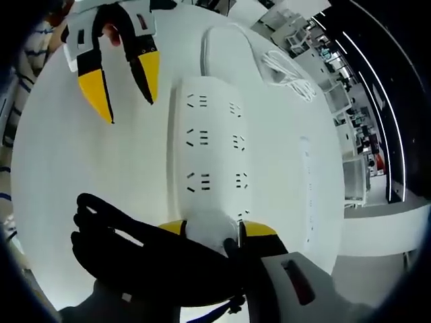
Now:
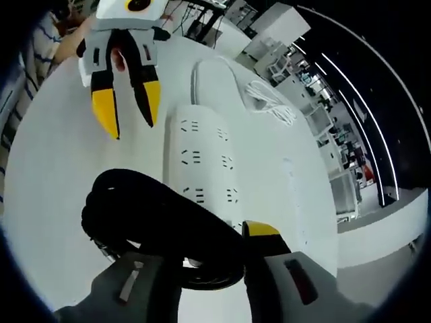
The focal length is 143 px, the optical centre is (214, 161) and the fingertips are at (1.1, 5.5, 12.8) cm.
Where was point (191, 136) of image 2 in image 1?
[199, 113]
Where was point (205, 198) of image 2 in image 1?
[211, 185]
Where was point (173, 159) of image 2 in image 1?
[177, 141]
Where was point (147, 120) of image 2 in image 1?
[146, 97]
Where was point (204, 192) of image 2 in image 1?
[210, 178]
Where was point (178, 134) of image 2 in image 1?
[183, 111]
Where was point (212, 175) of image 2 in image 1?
[220, 159]
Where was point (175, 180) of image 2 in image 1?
[178, 163]
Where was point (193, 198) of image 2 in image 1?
[198, 184]
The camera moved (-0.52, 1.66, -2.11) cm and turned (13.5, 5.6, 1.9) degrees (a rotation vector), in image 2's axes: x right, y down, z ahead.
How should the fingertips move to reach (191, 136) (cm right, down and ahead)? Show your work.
Match in image 1: (199, 113)
Lens distortion: too large to triangulate
Depth ≈ 18.7 cm
Right of the camera = (x - centre x) × depth / focal length = (191 - 214) × 18.7 / 143 = -3.0 cm
Down from the camera = (y - centre y) × depth / focal length = (136 - 161) × 18.7 / 143 = -3.3 cm
Offset = (right, down, depth) - fingertips = (-3.0, -3.3, 18.7) - (1.1, 5.5, 12.8) = (-4.1, -8.8, 5.9) cm
Between the fingers? no
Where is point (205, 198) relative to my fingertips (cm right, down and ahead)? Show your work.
Match in image 1: (211, 185)
Lens distortion: small
Corrected for the turn = (211, 185) rotated by (-13.5, -5.6, -1.9) degrees = (198, 222)
Shift in y = 222 - 198 = 24 px
Pixels from centre = 222 - 161 = 61 px
Depth = (focal length × move down - pixels from centre × move ahead) / shift = (143 × 1.66 - 61 × (-2.11)) / 24 = (237.38 - (-128.71)) / 24 = 366.09 / 24 = 15.3 cm
Right of the camera ≈ -0.9 cm
Down from the camera ≈ 4.1 cm
Offset = (right, down, depth) - fingertips = (-0.9, 4.1, 15.3) - (1.1, 5.5, 12.8) = (-2.0, -1.4, 2.5) cm
Between the fingers? no
